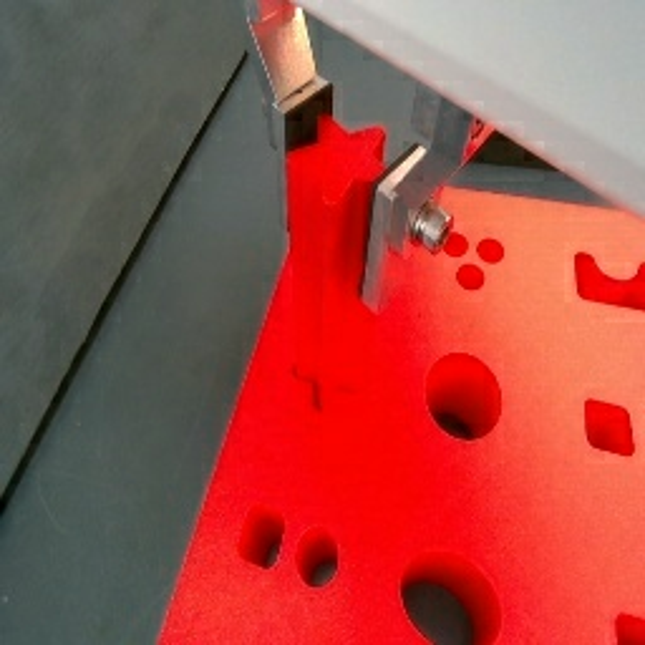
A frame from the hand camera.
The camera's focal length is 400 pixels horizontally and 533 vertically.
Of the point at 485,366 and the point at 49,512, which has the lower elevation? It's the point at 49,512.
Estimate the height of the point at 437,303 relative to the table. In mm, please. It's 50 mm up.
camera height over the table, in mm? It's 222 mm up.
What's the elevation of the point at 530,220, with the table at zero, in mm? It's 50 mm up.
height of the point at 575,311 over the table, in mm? It's 49 mm up.
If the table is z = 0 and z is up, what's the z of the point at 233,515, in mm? It's 49 mm up.
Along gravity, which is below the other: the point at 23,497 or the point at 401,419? The point at 23,497 is lower.
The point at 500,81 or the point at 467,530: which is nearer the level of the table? The point at 467,530 is lower.
